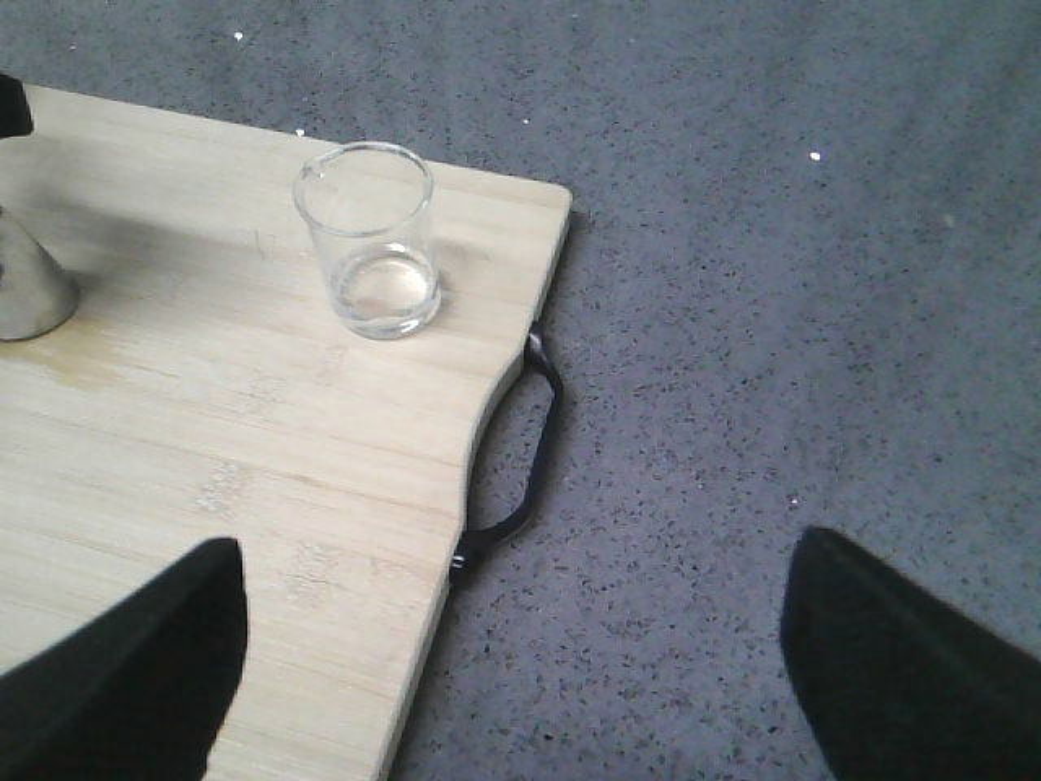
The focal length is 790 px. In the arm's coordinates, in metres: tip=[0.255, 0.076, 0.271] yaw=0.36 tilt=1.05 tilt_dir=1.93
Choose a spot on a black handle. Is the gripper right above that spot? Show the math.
Black handle: pixel (539, 454)
Going straight down, the gripper lands: below the image
Error right in the image ~ 0.004 m
Error up in the image ~ 0.112 m
Image right, in the arm's axes = (cos(yaw), sin(yaw)) = (cos(0.36), sin(0.36)) = (0.936, 0.352)
Image up, in the arm's axes = (-sin(yaw), cos(yaw)) = (-0.352, 0.936)
Move = error right * image right + error up * image up = 0.004 * (0.936, 0.352) + 0.112 * (-0.352, 0.936) = (-0.036, 0.106) m
Target = tip + move = (0.255, 0.076) + (-0.036, 0.106) = (0.219, 0.182) m
Length of the move = sqrt((-0.036)**2 + 0.106**2) = 0.112 m
Lined up (within 0.02 m)? 0.112 >= 0.02, so no
